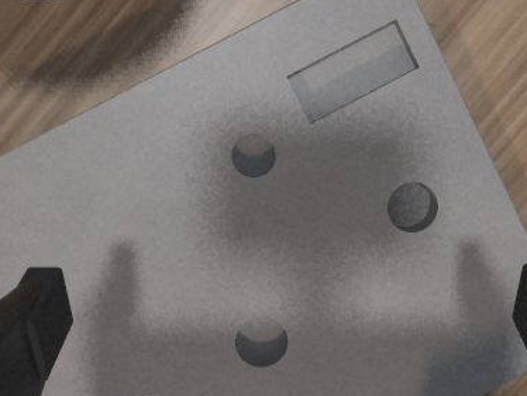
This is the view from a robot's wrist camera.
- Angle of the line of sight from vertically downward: 10°
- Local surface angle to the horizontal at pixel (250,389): 0°
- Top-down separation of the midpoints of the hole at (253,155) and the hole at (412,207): 2 inches
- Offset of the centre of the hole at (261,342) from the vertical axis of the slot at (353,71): 3 inches
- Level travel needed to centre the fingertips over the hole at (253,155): 1 inch
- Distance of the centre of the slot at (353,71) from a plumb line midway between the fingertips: 2 inches
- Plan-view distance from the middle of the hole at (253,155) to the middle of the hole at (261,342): 2 inches
